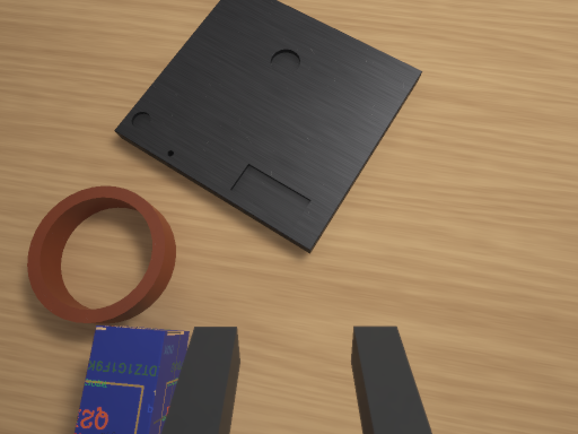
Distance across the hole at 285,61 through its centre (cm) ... 2.4
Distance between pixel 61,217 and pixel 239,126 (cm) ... 14.1
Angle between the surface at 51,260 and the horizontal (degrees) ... 90
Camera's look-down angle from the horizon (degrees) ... 74
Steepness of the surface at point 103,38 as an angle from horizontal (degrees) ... 0
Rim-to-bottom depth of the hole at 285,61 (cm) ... 0.4
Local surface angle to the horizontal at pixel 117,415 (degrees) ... 0
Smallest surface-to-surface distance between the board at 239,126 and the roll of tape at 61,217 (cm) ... 3.2
